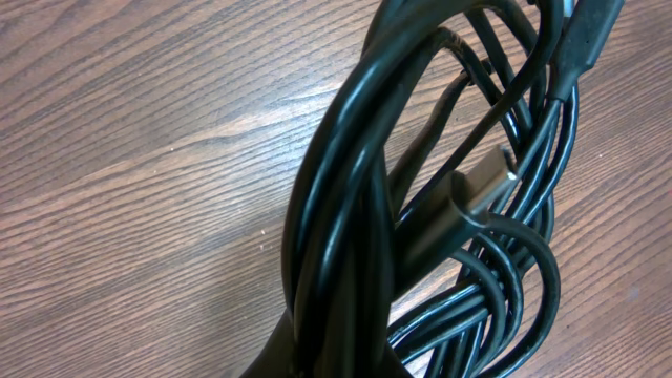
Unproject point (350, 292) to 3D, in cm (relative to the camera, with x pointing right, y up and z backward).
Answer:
(0.2, -1.9, -6.4)

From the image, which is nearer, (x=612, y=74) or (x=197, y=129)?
(x=197, y=129)

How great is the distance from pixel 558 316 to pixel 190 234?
295mm

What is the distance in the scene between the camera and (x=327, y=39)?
0.861 ft

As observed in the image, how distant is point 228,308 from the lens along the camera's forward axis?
243mm

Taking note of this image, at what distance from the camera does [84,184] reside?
0.235 meters

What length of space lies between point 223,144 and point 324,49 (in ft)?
0.346

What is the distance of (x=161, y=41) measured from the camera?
0.247m

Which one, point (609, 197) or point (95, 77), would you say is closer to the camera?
point (95, 77)

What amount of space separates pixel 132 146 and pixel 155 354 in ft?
0.480

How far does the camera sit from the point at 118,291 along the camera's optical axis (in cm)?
23.4

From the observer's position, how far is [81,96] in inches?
9.35

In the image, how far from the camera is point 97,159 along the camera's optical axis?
0.237 metres

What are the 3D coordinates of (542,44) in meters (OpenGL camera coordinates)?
(0.066, 0.047, -0.109)

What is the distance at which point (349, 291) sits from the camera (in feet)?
0.212

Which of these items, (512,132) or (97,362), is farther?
(97,362)

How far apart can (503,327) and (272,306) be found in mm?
176

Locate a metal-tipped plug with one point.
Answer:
(485, 187)
